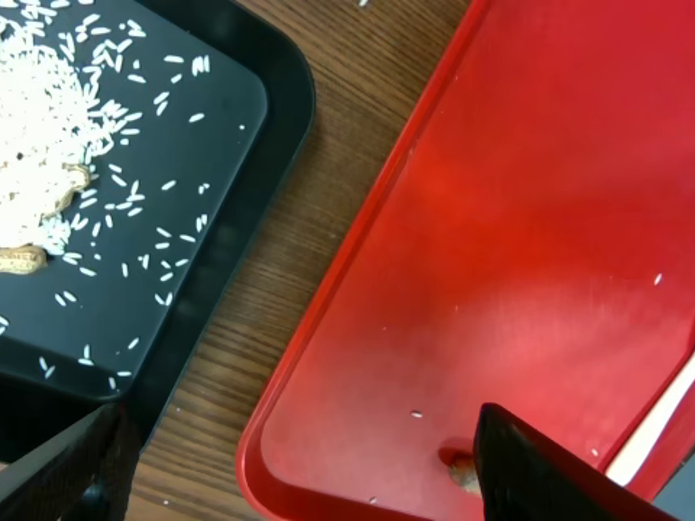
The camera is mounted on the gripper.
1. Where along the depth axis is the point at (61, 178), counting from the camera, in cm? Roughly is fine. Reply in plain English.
The point at (61, 178) is at a depth of 17 cm.
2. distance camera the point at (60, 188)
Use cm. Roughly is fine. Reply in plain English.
The range from the camera to the point at (60, 188) is 17 cm.
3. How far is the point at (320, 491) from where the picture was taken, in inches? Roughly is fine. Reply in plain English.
Seen from the camera, the point at (320, 491) lies at a depth of 11 in.
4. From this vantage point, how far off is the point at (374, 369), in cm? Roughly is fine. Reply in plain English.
Measured from the camera, the point at (374, 369) is 25 cm away.
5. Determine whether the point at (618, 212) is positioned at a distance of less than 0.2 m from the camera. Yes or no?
No
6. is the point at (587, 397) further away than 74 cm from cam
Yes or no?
No
